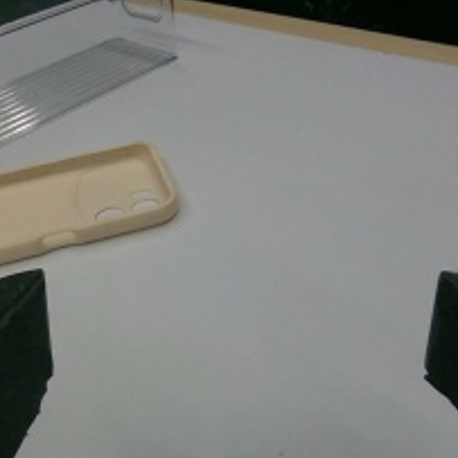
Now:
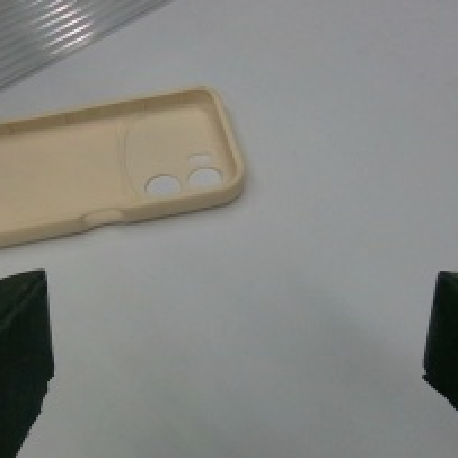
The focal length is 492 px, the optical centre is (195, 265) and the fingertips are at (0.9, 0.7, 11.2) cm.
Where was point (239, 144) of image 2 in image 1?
[172, 179]
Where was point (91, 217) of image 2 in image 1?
[48, 240]
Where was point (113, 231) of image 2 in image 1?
[68, 251]
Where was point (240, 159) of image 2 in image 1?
[173, 187]
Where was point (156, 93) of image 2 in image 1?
[102, 149]
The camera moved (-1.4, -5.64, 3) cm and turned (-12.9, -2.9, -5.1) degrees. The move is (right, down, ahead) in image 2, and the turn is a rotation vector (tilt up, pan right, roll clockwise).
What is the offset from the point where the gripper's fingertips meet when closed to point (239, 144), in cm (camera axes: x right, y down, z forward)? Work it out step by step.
In image 1: (172, 179)
Lens distortion: small
With the camera's turn undone = (172, 179) rotated by (12.9, 2.9, 5.1) degrees = (210, 58)
Shift in y = 58 - 144 = -86 px
Pixels from centre = 58 - 265 = -207 px
Depth = (focal length * move down - pixels from centre * move ahead) / shift = (492 * (-5.64) - (-207) * 3) / (-86) = (-2774.88 - (-621)) / (-86) = -2153.88 / (-86) = 25.0 cm
Right of the camera = (x - centre x) * depth / focal length = (239 - 195) * 25.0 / 492 = 2.2 cm
Down from the camera = (y - centre y) * depth / focal length = (144 - 265) * 25.0 / 492 = -6.1 cm
Offset = (right, down, depth) - fingertips = (2.2, -6.1, 25.0) - (0.9, 0.7, 11.2) = (1.3, -6.8, 13.8) cm
Between the fingers? no
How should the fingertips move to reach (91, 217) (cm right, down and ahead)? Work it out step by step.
In image 1: (48, 240)
Lens distortion: small
With the camera's turn undone = (48, 240) rotated by (12.9, 2.9, 5.1) degrees = (77, 114)
Shift in y = 114 - 217 = -103 px
Pixels from centre = 114 - 265 = -151 px
Depth = (focal length * move down - pixels from centre * move ahead) / shift = (492 * (-5.64) - (-151) * 3) / (-103) = (-2774.88 - (-453)) / (-103) = -2321.88 / (-103) = 22.5 cm
Right of the camera = (x - centre x) * depth / focal length = (91 - 195) * 22.5 / 492 = -4.8 cm
Down from the camera = (y - centre y) * depth / focal length = (217 - 265) * 22.5 / 492 = -2.2 cm
Offset = (right, down, depth) - fingertips = (-4.8, -2.2, 22.5) - (0.9, 0.7, 11.2) = (-5.7, -2.9, 11.3) cm
Between the fingers? no
